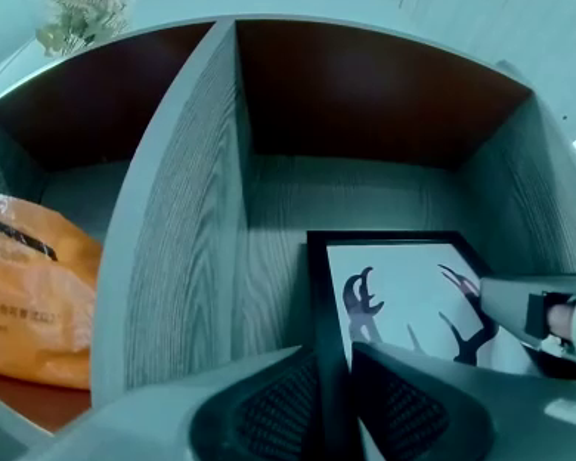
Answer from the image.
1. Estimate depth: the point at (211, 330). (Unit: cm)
About 10.8 cm
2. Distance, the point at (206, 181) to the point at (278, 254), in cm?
About 10.1 cm
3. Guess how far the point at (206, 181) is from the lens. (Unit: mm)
About 105 mm
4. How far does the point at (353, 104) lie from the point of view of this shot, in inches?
About 6.4 in
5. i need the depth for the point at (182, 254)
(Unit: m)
About 0.083 m
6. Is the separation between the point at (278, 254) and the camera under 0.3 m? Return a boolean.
True
